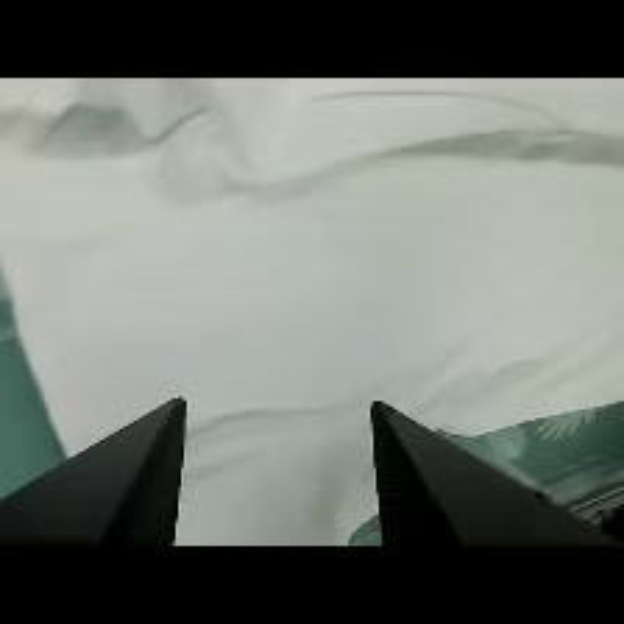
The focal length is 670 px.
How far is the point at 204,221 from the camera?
0.26 m

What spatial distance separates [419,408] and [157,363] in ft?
0.66

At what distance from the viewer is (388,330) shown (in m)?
0.37

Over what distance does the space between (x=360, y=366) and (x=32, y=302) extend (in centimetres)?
18.8

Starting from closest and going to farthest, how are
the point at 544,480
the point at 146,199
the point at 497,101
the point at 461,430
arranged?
the point at 146,199 < the point at 497,101 < the point at 461,430 < the point at 544,480

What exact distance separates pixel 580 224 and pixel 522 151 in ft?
0.30

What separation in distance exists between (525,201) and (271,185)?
6.50 inches

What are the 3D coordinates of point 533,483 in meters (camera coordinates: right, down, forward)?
(0.221, 0.146, 0.609)

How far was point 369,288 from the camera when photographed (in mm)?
339

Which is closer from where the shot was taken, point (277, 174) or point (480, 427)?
point (277, 174)

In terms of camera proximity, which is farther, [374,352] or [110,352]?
[374,352]

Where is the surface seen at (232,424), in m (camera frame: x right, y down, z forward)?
(-0.030, 0.053, 0.346)

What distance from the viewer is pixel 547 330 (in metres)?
0.46

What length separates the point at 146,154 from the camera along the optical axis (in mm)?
234

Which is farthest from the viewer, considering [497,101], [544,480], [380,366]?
[544,480]

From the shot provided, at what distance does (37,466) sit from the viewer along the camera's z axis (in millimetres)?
293

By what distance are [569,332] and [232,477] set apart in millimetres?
269

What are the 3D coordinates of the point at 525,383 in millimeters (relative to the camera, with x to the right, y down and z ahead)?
(171, 44, 489)

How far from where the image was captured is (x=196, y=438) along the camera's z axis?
0.34 metres

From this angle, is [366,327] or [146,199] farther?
[366,327]

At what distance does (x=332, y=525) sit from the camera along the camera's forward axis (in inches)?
18.09

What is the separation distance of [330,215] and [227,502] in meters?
0.18

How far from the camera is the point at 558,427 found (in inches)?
22.34
